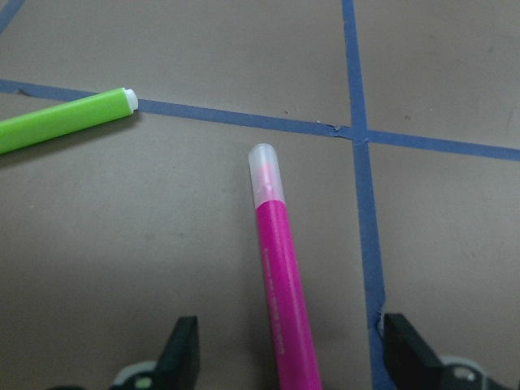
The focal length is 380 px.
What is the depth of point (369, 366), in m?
0.163
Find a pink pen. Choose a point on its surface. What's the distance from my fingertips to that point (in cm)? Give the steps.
Where the fingertips would meet: at (289, 331), depth ≈ 16.0 cm
Pink pen: at (296, 363), depth ≈ 14.6 cm
Forward = object depth − fingertip depth = 14.6 − 16.0 = -1.4 cm
Right of the fingertips ≈ 0.2 cm
Down from the fingertips ≈ 0.8 cm
Straight-line distance = √(forward² + right² + down²) = √((-1.4)² + 0.2² + 0.8²) = 1.6 cm
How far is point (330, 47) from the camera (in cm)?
27.7
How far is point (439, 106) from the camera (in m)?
0.256
